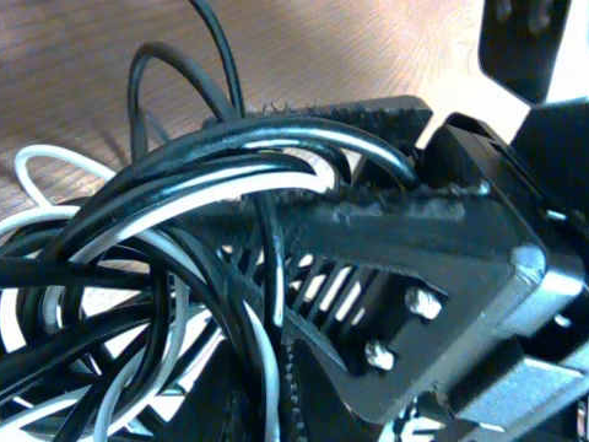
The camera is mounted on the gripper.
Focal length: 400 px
Is point x=581, y=188 more distant from the camera than 6 centimetres?
Answer: Yes.
How far off is point x=444, y=273 from point x=578, y=349 in cm? Use a full sentence.
Answer: In the real scene, point x=578, y=349 and point x=444, y=273 are separated by 3.2 centimetres, point to point.
Depth to point x=318, y=368, please. (Unit: cm) Use a full sentence.
Answer: Point x=318, y=368 has a depth from the camera of 7.8 centimetres.
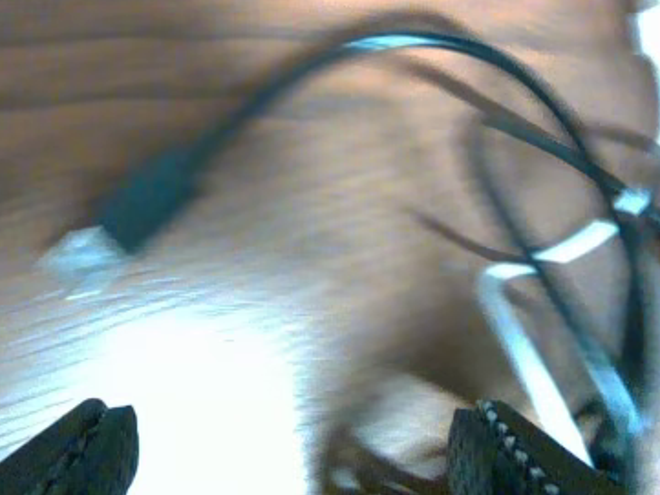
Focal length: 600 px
Is point x=152, y=64 more distant from the camera than 27 centimetres?
Answer: No.
How far off is point x=172, y=300 from point x=249, y=150 in cm? Use a full sentence.
Answer: In the real scene, point x=249, y=150 and point x=172, y=300 are separated by 4.4 centimetres, point to point.
Depth to point x=540, y=494, please. (Unit: cm) Use a full sentence.
Answer: Point x=540, y=494 has a depth from the camera of 7.5 centimetres.
